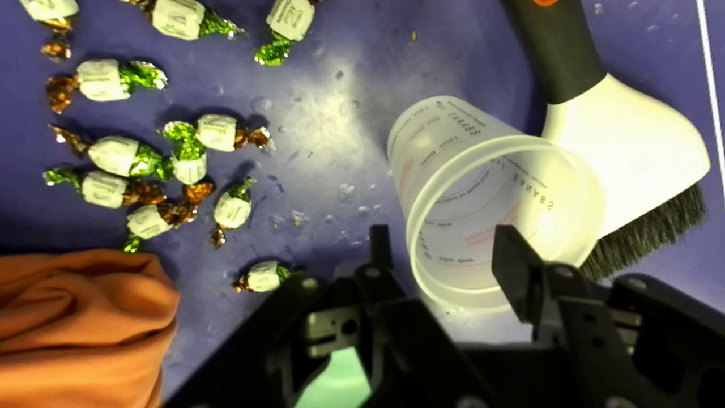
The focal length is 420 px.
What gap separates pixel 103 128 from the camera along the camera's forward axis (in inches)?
9.25

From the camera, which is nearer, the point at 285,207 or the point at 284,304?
the point at 284,304

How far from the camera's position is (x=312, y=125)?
25.5 centimetres

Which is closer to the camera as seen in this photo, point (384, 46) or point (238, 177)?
point (384, 46)

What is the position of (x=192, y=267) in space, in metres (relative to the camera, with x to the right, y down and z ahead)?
(-0.122, 0.043, 0.293)

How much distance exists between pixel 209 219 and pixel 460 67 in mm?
187

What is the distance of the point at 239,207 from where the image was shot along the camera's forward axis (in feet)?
0.860

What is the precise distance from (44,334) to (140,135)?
11.5cm

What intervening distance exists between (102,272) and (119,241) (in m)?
0.022

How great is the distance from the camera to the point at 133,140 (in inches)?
9.33

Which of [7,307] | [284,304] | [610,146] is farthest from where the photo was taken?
[610,146]

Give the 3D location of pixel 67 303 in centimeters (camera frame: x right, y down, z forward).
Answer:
(-16.5, 5.4, 23.1)

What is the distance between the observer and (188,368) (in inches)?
13.57

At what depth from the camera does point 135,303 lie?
0.819ft

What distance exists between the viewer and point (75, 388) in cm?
22.6

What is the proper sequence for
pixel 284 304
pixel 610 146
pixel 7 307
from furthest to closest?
pixel 610 146 > pixel 7 307 > pixel 284 304

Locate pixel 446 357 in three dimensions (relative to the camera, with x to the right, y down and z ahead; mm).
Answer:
(16, 30, 82)

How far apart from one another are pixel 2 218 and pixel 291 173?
0.175m

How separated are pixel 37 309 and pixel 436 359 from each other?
23.5 cm

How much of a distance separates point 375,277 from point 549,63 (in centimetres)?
19.1

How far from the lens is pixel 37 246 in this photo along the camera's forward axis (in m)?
0.264

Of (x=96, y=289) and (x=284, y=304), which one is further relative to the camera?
(x=96, y=289)

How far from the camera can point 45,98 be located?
0.729 ft
